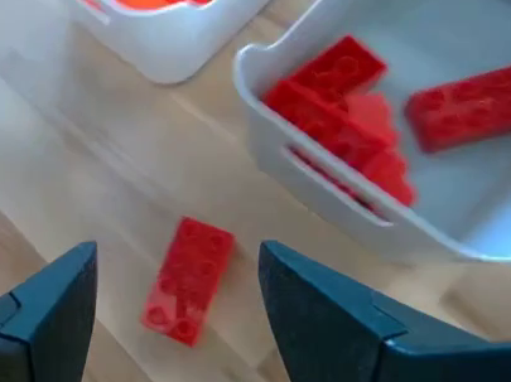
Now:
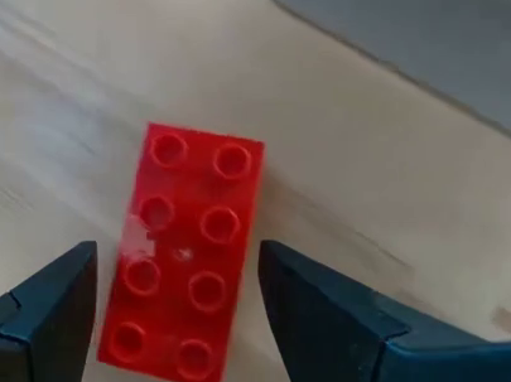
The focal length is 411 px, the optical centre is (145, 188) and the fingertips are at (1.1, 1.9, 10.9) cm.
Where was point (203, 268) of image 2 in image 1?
[195, 287]
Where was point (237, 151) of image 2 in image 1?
[220, 238]
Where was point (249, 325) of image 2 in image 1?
[215, 320]
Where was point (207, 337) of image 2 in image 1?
[191, 318]
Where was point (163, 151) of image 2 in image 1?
[186, 231]
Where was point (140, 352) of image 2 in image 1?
[161, 321]
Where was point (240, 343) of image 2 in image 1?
[208, 327]
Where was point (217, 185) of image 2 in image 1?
[208, 251]
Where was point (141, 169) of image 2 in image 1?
[175, 238]
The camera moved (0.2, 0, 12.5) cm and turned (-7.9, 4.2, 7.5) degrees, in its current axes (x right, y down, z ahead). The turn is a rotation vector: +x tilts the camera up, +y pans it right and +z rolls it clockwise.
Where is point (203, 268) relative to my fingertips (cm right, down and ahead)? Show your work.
Match in image 1: (195, 287)
Lens distortion: small
Without the rotation = (195, 287) rotated by (7.9, -4.2, -7.5) degrees = (172, 223)
Disparity in y = 223 − 268 = -45 px
Pixels from centre = 223 − 188 = 35 px
Depth = (focal length × move down − pixels from centre × move ahead) ÷ disparity = (411 × 0 − 35 × 12.5) ÷ (-45) = (0 − 437.5) ÷ (-45) = -437.5 ÷ (-45) = 9.7 cm
Right of the camera = (x − centre x) × depth ÷ focal length = (203 − 145) × 9.7 ÷ 411 = 1.4 cm
Down from the camera = (y − centre y) × depth ÷ focal length = (268 − 188) × 9.7 ÷ 411 = 1.9 cm
Offset = (right, down, depth) − fingertips = (1.4, 1.9, 9.7) − (1.1, 1.9, 10.9) = (0.3, 0.0, -1.2) cm
Between the fingers? yes
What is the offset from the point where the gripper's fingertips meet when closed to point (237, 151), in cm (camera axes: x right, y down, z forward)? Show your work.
Match in image 1: (220, 238)
Lens distortion: small
Without the rotation = (220, 238) rotated by (7.9, -4.2, -7.5) degrees = (191, 173)
Disparity in x = 191 − 237 = -46 px
Pixels from centre = 191 − 145 = 46 px
Depth = (focal length × move right − pixels from centre × move ahead) ÷ disparity = (411 × 0.2 − 46 × 12.5) ÷ (-46) = (82.2 − 575) ÷ (-46) = -492.8 ÷ (-46) = 10.7 cm
Right of the camera = (x − centre x) × depth ÷ focal length = (237 − 145) × 10.7 ÷ 411 = 2.4 cm
Down from the camera = (y − centre y) × depth ÷ focal length = (151 − 188) × 10.7 ÷ 411 = -1.0 cm
Offset = (right, down, depth) − fingertips = (2.4, -1.0, 10.7) − (1.1, 1.9, 10.9) = (1.3, -2.9, -0.2) cm
Between the fingers? no
